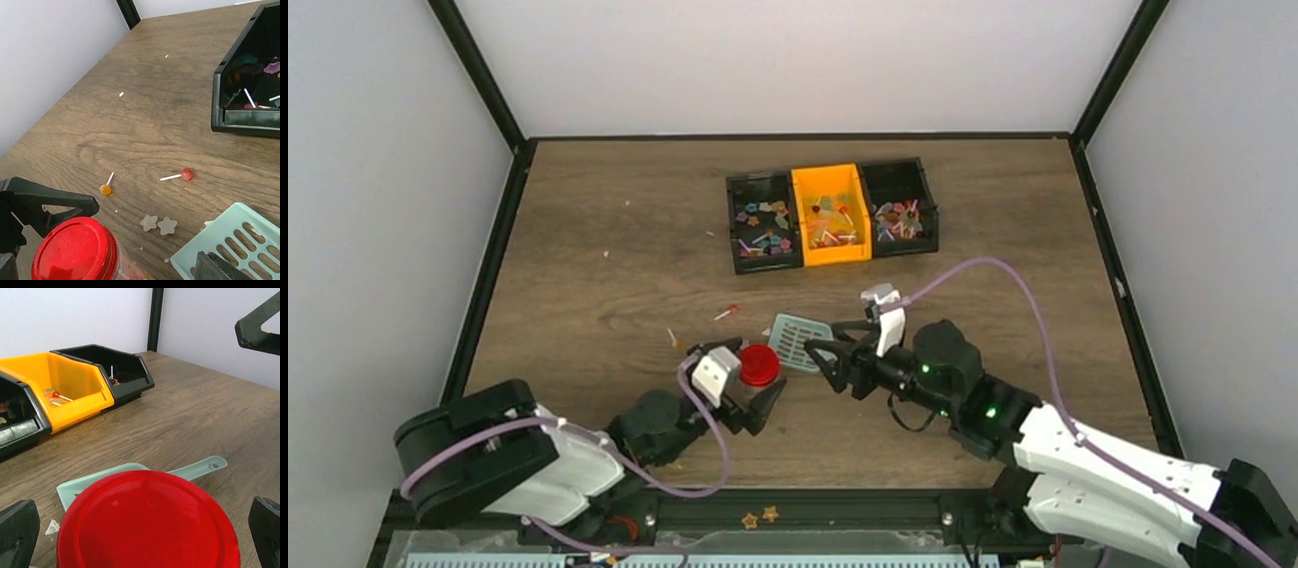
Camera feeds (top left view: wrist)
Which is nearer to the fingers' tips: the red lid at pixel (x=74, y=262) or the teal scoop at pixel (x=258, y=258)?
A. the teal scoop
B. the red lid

B.

